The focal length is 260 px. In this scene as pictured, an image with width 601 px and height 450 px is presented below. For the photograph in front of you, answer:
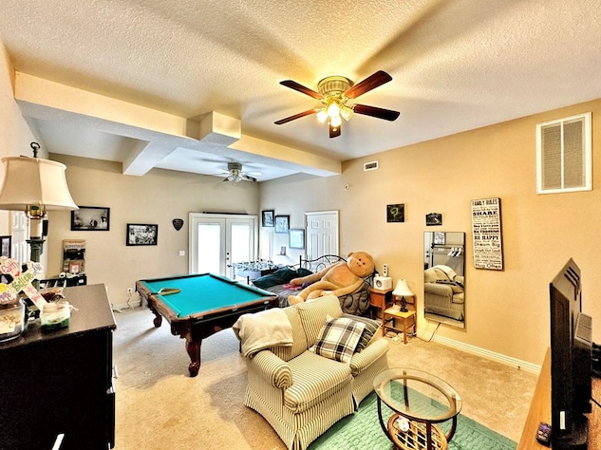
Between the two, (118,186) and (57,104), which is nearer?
(57,104)

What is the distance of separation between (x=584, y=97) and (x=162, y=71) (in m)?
3.95

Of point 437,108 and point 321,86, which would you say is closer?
point 321,86

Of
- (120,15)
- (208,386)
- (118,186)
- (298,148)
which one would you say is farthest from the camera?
(118,186)

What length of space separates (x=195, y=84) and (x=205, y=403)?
2.94 meters

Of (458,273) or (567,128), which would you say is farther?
(458,273)

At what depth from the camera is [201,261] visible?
20.6ft

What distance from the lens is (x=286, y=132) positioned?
3.49 metres

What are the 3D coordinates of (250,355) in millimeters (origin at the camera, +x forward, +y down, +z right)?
(2121, 1076, -415)

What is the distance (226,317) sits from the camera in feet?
9.65

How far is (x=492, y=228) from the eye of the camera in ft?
10.5

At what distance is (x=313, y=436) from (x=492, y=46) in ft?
10.2

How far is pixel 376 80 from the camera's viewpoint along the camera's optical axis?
5.89 feet

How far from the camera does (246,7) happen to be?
1.49 meters

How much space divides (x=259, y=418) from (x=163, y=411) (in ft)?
2.89

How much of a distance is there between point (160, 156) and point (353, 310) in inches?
148

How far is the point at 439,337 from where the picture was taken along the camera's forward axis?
12.1 feet

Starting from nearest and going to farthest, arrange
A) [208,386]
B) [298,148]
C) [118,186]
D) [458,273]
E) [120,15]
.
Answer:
1. [120,15]
2. [208,386]
3. [458,273]
4. [298,148]
5. [118,186]

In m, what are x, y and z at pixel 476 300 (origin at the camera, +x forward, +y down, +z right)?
(3.38, 0.99, 2.32)

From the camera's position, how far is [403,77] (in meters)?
2.19

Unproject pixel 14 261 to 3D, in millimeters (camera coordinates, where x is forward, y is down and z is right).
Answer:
(1146, 162, -1273)

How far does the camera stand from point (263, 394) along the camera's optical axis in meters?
2.15

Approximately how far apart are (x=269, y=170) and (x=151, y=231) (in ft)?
9.41
